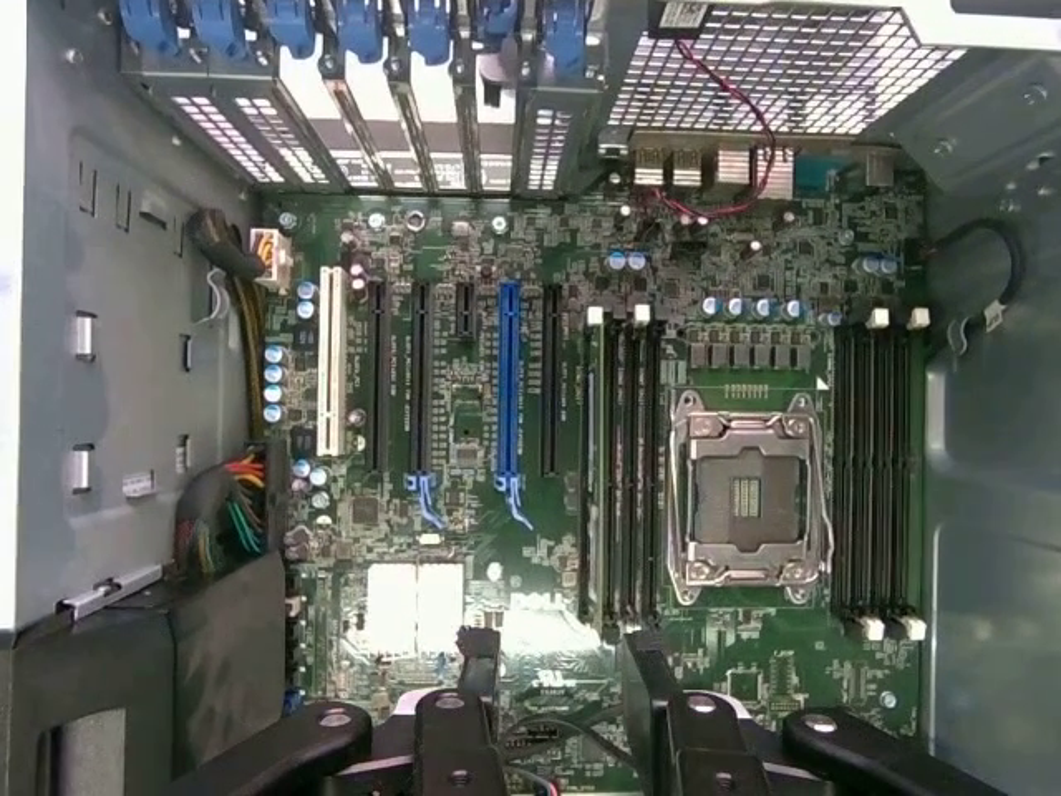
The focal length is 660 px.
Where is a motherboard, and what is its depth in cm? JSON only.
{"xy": [557, 413], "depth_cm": 31.3}
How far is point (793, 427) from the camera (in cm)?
31.4
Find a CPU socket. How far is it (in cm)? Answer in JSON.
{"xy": [746, 493], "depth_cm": 31.6}
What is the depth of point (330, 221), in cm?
31.0
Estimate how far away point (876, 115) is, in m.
0.265
